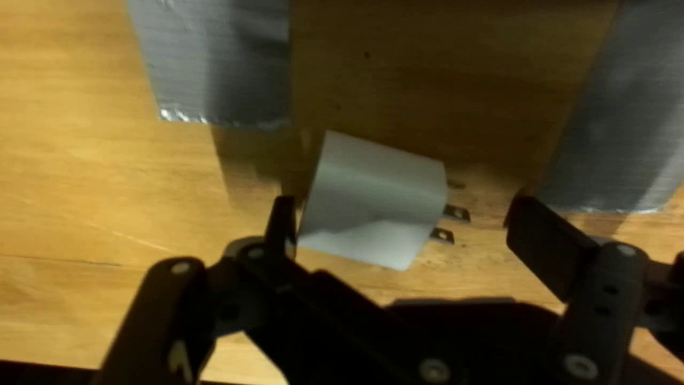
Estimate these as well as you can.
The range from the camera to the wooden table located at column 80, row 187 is 0.17 m.
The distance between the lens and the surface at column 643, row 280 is 0.10 m.
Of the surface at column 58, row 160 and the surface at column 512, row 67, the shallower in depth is the surface at column 512, row 67.
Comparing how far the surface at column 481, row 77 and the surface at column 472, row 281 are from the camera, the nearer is the surface at column 481, row 77.
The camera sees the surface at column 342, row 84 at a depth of 0.13 m.
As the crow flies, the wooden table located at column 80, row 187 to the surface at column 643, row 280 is 0.21 m.
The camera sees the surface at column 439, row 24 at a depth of 0.11 m.
